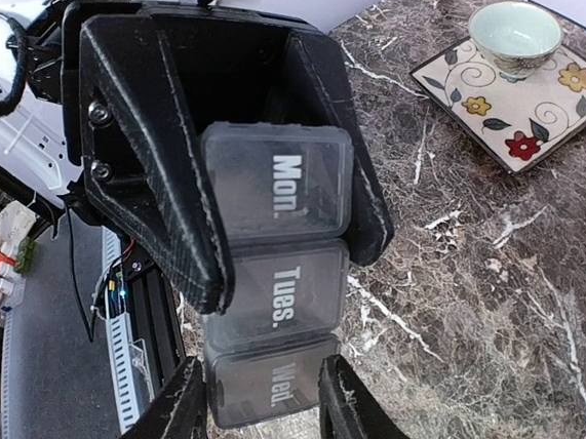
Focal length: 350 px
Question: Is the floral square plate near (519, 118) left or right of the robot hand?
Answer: right

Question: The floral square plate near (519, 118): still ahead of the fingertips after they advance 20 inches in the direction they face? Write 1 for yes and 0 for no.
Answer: 0

